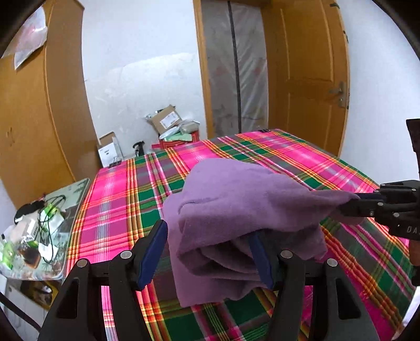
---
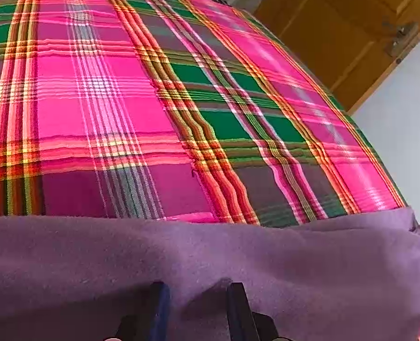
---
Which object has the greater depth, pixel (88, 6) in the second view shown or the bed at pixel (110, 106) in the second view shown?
Pixel (88, 6) in the second view shown
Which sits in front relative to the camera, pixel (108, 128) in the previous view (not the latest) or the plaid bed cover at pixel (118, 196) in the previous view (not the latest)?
The plaid bed cover at pixel (118, 196) in the previous view (not the latest)
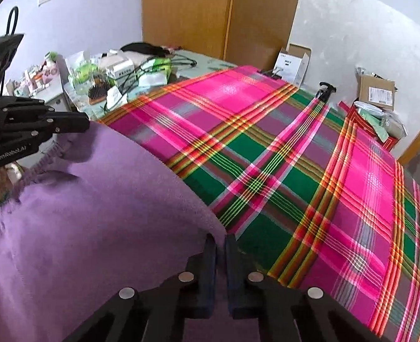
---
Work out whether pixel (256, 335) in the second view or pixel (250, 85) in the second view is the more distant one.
Pixel (250, 85) in the second view
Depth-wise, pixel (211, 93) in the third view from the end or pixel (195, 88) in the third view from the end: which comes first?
Pixel (195, 88) in the third view from the end
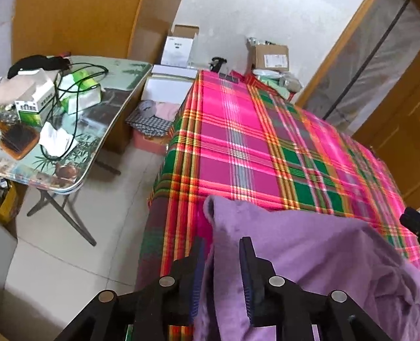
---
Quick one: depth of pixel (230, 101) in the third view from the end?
10.8 inches
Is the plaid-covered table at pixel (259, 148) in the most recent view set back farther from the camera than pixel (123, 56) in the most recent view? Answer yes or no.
No
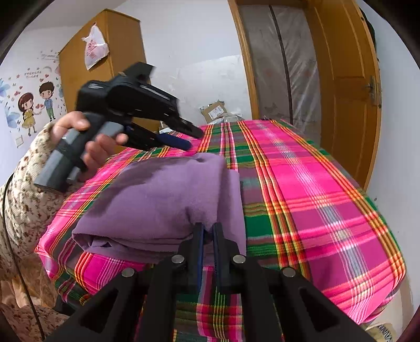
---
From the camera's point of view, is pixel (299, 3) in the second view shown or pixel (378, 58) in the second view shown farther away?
Pixel (299, 3) in the second view shown
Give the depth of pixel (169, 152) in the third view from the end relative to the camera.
8.2 inches
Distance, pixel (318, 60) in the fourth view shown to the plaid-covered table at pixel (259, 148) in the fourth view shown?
46.1 inches
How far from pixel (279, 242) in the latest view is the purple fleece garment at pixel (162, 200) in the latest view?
5.4 inches
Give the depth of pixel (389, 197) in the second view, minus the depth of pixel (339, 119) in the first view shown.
-18.9 inches
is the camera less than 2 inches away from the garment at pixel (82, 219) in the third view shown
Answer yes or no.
No
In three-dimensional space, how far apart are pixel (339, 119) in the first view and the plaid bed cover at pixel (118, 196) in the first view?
51.6 inches
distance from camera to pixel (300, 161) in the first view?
15.9 inches
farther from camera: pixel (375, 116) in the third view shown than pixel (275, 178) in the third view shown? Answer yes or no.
Yes
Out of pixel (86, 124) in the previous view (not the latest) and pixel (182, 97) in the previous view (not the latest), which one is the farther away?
Pixel (182, 97) in the previous view (not the latest)
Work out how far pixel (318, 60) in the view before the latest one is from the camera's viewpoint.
40.9 inches
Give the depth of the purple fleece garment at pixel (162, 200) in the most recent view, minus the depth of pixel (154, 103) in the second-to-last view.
-34.0 inches
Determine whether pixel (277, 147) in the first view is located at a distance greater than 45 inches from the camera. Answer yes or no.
No
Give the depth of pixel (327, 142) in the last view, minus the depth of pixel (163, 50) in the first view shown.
16.7 inches
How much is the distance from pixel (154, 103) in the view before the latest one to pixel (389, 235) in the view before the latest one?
44.7 inches
